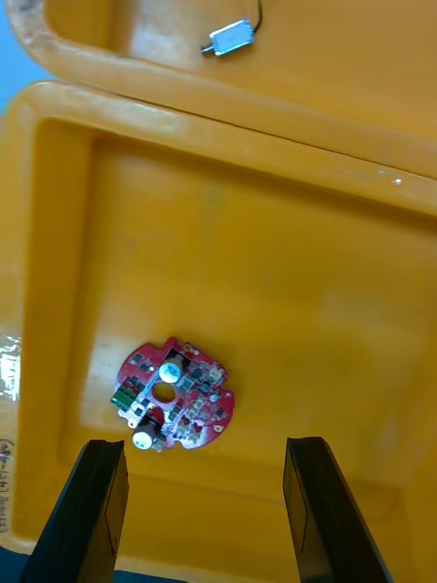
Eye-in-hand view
Operator: How far is the point at (381,475) from where the picture was taken, in m? Number only.
Robot: 0.303
Operator: Which one is farther, camera-wise: the board at (172,407) or the point at (116,44)?
Robot: board at (172,407)
Operator: Please tell me the depth of the point at (136,41) as seen from the camera. Give it in m. Number only.
Robot: 0.197
Operator: I need to know: is the point at (108,179) over 0.09m from the camera? True or false?
Robot: true
Operator: What's the distance from my viewpoint to the point at (332,297), in m? Number only.
Robot: 0.248
Operator: Can you tell if the point at (27,137) is closer to the camera than the point at (188,335)? True or false?
Robot: true
